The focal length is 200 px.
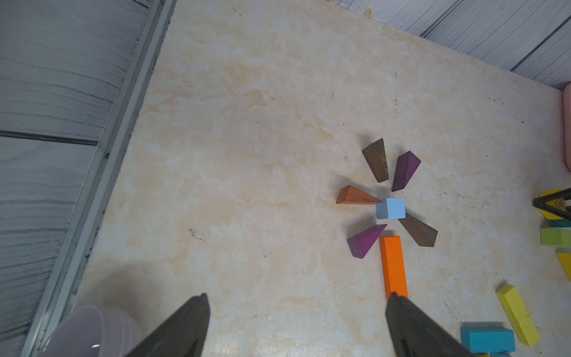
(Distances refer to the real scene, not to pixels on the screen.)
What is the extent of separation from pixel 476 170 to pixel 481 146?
53 mm

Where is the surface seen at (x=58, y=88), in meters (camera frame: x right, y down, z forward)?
(-0.284, -0.115, 0.243)

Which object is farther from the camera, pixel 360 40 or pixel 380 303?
pixel 360 40

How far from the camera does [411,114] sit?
373 millimetres

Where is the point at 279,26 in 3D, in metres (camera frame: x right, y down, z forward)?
(-0.022, -0.268, 0.351)

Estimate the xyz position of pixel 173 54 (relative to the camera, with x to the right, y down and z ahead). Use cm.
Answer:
(-18.3, -19.4, 30.6)

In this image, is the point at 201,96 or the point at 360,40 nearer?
the point at 201,96

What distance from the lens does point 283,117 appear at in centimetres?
32.4

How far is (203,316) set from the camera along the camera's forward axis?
0.09 meters

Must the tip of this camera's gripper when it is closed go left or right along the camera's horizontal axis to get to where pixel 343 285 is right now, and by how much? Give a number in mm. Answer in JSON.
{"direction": "right", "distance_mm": 75}

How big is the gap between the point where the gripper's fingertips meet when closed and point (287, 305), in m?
0.21

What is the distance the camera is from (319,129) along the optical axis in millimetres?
333

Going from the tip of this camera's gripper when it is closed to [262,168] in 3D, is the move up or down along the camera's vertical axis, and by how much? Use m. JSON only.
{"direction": "up", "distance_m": 0.080}

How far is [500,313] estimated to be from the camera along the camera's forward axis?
13.39 inches

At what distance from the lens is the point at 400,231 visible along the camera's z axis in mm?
330

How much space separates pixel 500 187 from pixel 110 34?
702mm

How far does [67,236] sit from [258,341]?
291 millimetres

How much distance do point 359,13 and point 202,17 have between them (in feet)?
0.95

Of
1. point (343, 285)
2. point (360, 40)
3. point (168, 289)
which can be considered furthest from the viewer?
point (360, 40)

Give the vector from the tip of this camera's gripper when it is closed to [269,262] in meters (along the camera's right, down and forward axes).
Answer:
(-0.033, 0.047, 0.189)

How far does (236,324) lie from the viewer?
26.4cm

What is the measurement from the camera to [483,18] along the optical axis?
37.6 cm

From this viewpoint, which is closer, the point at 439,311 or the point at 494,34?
the point at 439,311

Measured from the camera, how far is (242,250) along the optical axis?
280 millimetres

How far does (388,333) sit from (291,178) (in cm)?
26.2

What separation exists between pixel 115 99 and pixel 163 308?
30.3 centimetres

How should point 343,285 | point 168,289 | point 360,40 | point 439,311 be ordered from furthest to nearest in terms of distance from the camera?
point 360,40, point 439,311, point 343,285, point 168,289
